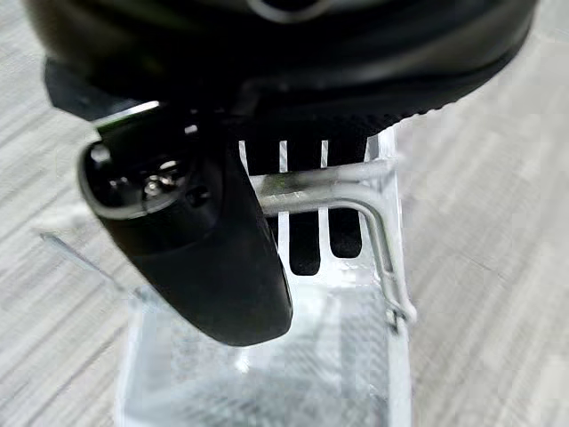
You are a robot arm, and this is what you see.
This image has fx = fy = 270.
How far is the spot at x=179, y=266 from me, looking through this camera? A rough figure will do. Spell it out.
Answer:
six centimetres
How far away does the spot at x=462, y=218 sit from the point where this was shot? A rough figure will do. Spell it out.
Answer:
sixty-eight centimetres
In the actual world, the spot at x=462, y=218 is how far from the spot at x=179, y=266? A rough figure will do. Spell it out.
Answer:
seventy-eight centimetres
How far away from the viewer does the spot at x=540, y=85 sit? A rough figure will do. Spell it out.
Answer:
eighty-five centimetres
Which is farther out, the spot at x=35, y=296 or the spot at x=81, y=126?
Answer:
the spot at x=81, y=126
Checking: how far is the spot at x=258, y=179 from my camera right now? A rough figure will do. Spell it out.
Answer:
nine centimetres
